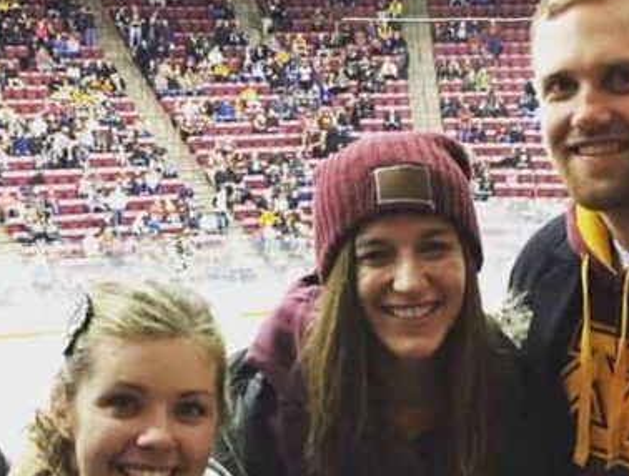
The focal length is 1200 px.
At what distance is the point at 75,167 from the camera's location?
602 inches

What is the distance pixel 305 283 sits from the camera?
2.02 meters

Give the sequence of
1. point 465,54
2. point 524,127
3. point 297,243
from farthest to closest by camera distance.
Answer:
point 465,54 > point 524,127 > point 297,243

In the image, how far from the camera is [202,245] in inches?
393

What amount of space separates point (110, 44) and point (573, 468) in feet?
63.9

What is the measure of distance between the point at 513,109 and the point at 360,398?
59.2 ft

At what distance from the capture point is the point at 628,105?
6.45 ft

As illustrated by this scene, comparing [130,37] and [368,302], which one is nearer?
[368,302]

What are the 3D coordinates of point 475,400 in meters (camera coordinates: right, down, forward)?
(0.24, 0.25, 1.84)

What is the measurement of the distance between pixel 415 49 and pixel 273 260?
13310mm

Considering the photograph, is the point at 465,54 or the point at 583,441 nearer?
the point at 583,441

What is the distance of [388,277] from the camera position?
70.8 inches

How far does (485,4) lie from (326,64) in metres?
4.21

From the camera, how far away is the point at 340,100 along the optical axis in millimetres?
19745

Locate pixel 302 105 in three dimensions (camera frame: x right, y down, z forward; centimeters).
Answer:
(-21, -211, 1947)

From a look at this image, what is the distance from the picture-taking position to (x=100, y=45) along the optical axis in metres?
20.6

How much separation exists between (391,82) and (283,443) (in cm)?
1912

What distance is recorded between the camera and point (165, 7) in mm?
21939

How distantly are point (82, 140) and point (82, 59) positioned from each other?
378 cm

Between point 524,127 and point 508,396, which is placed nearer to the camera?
point 508,396

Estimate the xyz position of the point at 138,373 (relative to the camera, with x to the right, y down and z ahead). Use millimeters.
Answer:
(-241, 186, 1633)

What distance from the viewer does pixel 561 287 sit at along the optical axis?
2183mm

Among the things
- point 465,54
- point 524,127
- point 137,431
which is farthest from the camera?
point 465,54
